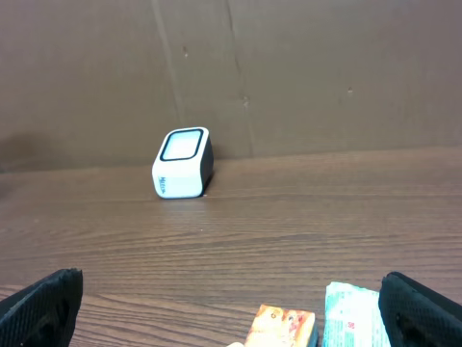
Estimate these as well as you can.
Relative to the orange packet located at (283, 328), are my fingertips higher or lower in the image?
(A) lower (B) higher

(B) higher

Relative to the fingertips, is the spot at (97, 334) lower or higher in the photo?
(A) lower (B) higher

(A) lower

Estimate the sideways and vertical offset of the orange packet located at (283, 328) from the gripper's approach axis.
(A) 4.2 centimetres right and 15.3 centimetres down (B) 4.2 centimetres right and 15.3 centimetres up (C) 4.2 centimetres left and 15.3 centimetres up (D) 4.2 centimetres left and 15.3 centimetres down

(A) 4.2 centimetres right and 15.3 centimetres down

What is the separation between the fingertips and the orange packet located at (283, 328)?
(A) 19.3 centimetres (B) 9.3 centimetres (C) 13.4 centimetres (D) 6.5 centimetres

(A) 19.3 centimetres

